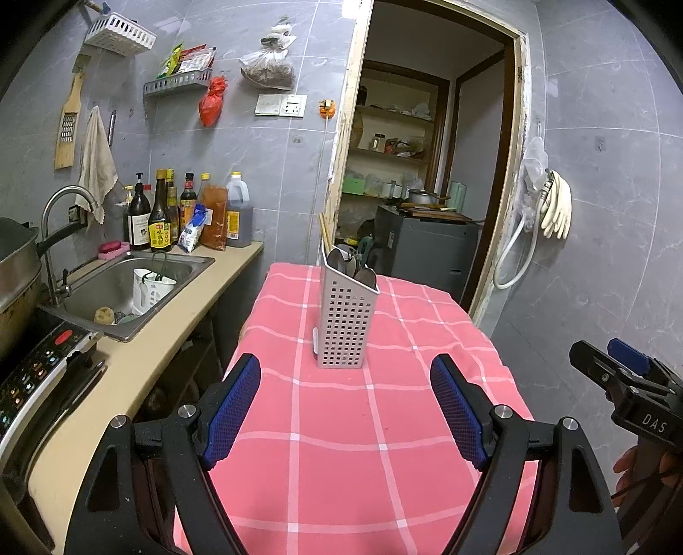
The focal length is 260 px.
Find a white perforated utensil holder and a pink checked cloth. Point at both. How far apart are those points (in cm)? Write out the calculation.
White perforated utensil holder: pixel (347, 301), depth ≈ 33.2 cm
Pink checked cloth: pixel (340, 461), depth ≈ 23.6 cm
Gap in the image plane ≈ 16.8 cm
Depth gap = 33.2 - 23.6 = 9.6 cm
Total distance = √(gap in the image plane² + depth gap²) = √(16.8² + 9.6²) = 19.3 cm
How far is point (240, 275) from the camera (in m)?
0.938
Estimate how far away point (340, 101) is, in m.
0.711
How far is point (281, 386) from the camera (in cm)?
31.7
